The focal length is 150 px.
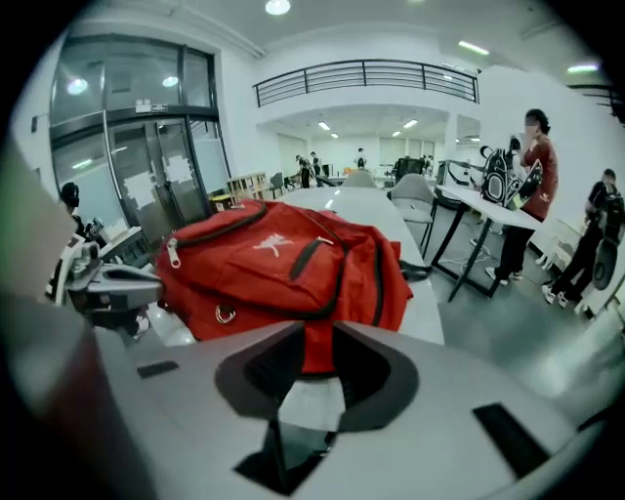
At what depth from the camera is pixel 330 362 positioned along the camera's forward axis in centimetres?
13.6

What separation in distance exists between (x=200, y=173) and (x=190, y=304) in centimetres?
370.5

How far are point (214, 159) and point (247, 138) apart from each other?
3.451ft

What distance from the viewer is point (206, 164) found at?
259.3 centimetres

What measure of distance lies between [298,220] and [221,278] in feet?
0.61

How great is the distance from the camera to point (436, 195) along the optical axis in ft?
3.88

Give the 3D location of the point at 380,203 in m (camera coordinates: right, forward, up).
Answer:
(0.289, 0.637, 0.211)

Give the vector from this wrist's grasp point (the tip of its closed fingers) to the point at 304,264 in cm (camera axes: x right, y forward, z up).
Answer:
(-1.3, 10.6, 3.1)

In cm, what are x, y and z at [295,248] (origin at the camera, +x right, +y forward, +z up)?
(-3.5, 23.1, 0.1)

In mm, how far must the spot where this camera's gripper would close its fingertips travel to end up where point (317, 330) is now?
79

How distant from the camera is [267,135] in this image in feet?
12.13

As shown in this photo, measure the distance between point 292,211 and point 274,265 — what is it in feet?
0.50

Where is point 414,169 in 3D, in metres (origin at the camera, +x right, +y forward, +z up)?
(1.655, 2.084, 1.367)

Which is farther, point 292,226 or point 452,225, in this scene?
point 452,225

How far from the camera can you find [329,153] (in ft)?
16.14

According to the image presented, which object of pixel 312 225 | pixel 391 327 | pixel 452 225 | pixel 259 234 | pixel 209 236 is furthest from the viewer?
pixel 452 225

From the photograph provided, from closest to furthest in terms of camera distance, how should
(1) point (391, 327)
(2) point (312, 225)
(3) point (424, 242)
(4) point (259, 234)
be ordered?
(1) point (391, 327) < (4) point (259, 234) < (2) point (312, 225) < (3) point (424, 242)

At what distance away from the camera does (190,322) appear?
0.582ft

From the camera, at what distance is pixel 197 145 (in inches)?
88.88

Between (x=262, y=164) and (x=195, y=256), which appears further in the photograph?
(x=262, y=164)

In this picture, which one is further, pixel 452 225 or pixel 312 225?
pixel 452 225

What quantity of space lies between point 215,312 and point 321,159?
6061mm

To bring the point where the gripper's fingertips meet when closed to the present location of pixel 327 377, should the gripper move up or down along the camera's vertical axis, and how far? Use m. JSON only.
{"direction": "down", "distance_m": 0.092}

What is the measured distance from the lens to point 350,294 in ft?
0.62

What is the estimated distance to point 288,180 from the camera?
16.127ft

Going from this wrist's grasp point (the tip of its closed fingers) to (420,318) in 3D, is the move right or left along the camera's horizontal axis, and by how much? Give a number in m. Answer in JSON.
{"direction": "right", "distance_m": 0.158}

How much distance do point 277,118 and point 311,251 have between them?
15.635 feet
